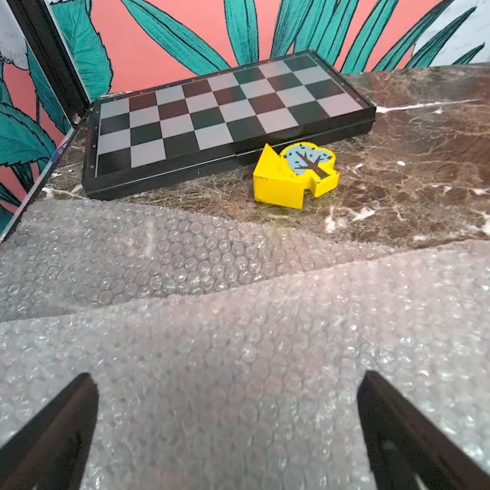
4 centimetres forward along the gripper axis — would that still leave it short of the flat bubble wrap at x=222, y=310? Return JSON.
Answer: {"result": true}
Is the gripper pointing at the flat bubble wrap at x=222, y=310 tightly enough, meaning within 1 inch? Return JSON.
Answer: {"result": false}
